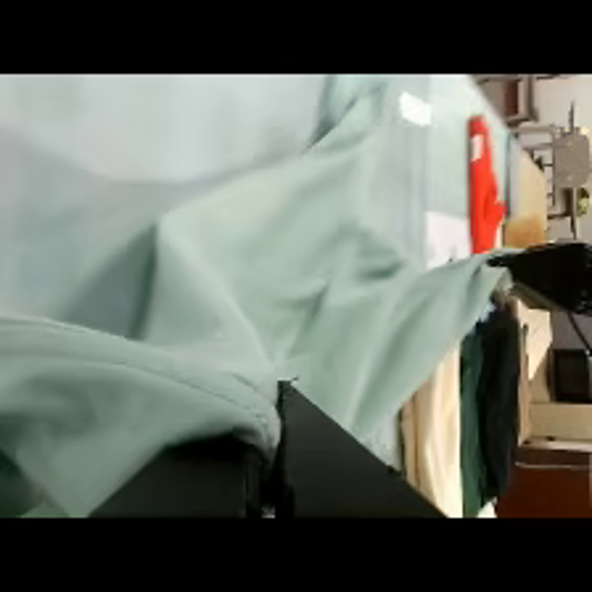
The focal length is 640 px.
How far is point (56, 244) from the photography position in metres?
0.314

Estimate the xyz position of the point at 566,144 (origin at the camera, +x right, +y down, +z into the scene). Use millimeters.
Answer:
(1596, -892, 3483)

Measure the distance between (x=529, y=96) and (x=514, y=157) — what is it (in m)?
2.100

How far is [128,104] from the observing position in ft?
1.151

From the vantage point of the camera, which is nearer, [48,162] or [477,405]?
[48,162]

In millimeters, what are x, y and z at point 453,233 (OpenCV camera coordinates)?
(287, -117, 1027)

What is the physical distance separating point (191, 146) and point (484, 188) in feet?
3.033

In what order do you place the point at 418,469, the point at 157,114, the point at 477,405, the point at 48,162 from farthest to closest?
the point at 477,405 > the point at 418,469 > the point at 157,114 > the point at 48,162

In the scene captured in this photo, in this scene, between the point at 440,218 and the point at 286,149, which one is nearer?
the point at 286,149

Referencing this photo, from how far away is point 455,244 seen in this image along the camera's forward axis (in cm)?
104.0

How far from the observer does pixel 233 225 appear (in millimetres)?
427

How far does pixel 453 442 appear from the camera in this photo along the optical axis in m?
0.897

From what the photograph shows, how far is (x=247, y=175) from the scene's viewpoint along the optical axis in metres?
0.458

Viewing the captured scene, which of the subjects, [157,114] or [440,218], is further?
[440,218]

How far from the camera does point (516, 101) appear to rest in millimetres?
3420

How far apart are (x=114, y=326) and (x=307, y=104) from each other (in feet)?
0.997

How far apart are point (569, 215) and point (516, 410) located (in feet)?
8.524

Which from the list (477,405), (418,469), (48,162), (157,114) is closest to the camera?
(48,162)

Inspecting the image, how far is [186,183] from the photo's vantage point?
404 millimetres

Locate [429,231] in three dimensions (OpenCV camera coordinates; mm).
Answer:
(218, -107, 902)

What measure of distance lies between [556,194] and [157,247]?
141.87 inches

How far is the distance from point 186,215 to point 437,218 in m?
0.628

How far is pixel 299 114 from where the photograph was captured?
0.541 m
